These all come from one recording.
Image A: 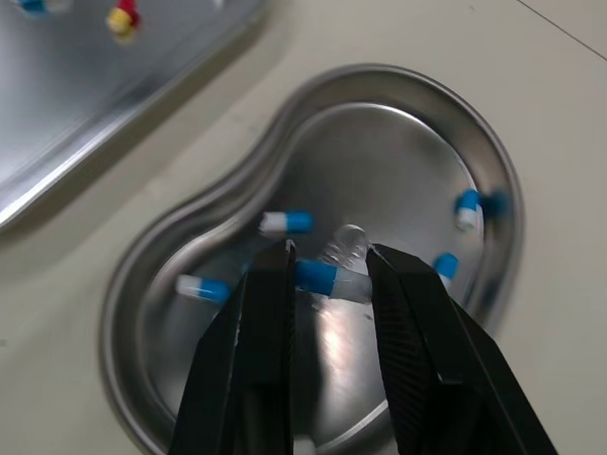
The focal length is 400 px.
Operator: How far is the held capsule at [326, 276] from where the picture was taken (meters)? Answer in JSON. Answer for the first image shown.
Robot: {"estimate_m": 0.101}
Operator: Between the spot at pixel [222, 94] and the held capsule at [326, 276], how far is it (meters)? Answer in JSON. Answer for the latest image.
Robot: {"estimate_m": 0.123}
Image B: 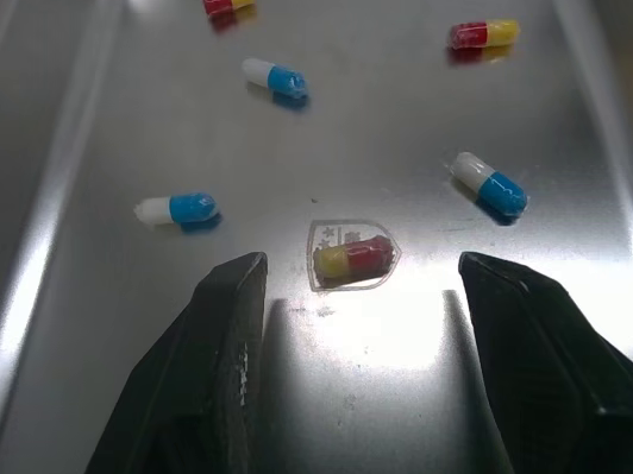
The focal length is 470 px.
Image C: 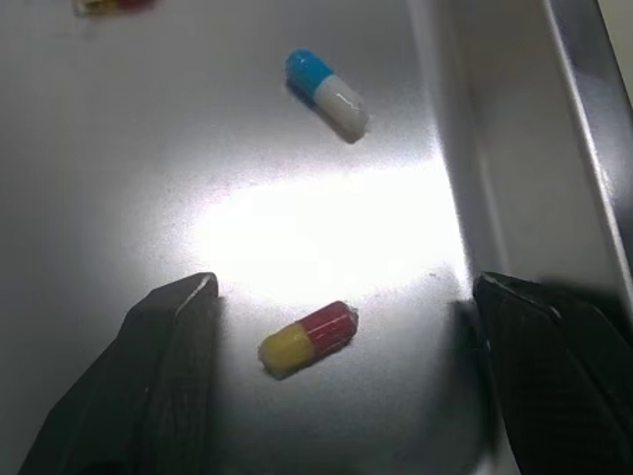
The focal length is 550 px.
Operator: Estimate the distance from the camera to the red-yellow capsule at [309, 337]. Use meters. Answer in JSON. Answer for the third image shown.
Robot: {"estimate_m": 0.102}
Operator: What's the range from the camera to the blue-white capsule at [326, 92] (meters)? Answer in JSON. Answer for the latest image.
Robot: {"estimate_m": 0.117}
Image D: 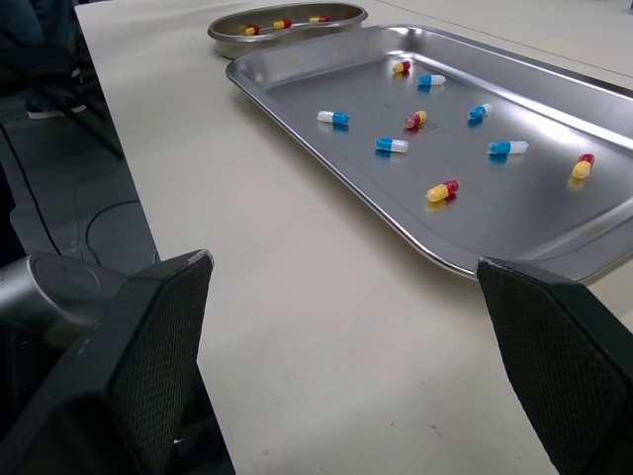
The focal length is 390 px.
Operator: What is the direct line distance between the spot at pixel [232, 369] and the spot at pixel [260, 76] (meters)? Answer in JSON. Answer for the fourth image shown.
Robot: {"estimate_m": 0.266}
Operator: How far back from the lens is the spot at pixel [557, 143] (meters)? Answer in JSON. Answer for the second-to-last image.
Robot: {"estimate_m": 0.100}
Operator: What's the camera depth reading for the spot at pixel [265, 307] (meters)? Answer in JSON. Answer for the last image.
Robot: {"estimate_m": 0.172}
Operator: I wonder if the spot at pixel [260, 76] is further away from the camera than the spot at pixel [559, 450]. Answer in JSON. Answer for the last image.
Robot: {"estimate": true}
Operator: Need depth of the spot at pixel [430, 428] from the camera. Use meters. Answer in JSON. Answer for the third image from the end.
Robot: {"estimate_m": 0.103}
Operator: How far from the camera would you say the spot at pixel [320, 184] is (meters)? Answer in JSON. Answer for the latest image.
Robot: {"estimate_m": 0.238}
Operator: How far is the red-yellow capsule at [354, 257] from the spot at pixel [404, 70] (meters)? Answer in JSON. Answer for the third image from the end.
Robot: {"estimate_m": 0.070}
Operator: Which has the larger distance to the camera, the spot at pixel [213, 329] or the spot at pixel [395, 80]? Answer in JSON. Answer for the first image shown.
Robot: {"estimate": "spot at pixel [395, 80]"}
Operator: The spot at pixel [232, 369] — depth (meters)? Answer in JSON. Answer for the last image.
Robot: {"estimate_m": 0.150}
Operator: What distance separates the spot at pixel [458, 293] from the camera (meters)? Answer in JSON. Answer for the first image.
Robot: {"estimate_m": 0.168}
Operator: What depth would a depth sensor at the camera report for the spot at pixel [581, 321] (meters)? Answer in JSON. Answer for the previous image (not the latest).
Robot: {"estimate_m": 0.080}
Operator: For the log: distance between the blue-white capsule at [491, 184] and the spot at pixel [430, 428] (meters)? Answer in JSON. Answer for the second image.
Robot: {"estimate_m": 0.061}
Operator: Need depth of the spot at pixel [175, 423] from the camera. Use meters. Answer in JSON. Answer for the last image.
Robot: {"estimate_m": 0.075}
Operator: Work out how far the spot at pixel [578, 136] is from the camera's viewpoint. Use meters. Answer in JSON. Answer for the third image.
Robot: {"estimate_m": 0.096}
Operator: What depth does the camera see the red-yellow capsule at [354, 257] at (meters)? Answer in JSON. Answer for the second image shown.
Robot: {"estimate_m": 0.120}
